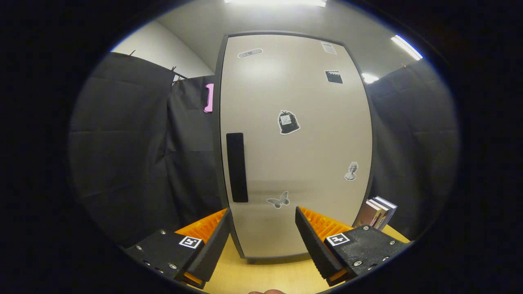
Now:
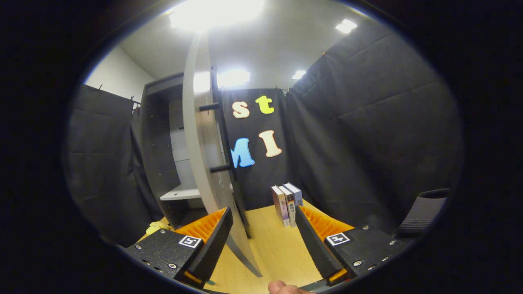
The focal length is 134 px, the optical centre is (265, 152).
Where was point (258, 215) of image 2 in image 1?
hidden
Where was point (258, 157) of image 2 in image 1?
hidden
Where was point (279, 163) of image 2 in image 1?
hidden
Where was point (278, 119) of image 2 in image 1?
hidden
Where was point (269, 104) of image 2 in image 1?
hidden
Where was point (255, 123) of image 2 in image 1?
hidden
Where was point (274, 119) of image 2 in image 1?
hidden
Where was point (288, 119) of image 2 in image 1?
hidden
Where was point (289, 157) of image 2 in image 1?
hidden
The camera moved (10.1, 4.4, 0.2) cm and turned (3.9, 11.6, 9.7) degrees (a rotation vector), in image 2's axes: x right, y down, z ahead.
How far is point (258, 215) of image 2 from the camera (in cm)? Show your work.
Match in image 1: hidden, so can't triangulate
Depth ≈ 75.3 cm
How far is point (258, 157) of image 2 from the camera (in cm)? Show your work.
Match in image 1: hidden, so can't triangulate
Depth ≈ 129.7 cm
